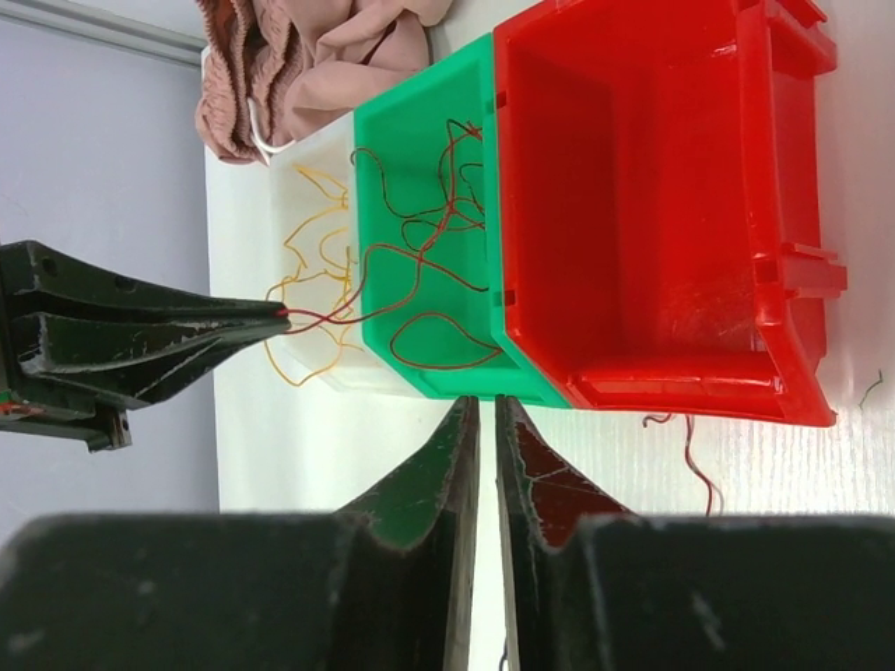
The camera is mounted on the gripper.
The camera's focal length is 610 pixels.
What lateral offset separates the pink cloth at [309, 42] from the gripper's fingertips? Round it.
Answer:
Left: 14cm
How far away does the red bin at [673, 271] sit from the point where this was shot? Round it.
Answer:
Approx. 30cm
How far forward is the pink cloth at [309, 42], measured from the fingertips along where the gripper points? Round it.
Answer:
Approx. 39cm
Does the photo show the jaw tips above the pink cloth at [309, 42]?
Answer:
No
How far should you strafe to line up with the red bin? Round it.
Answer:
Right: 9cm
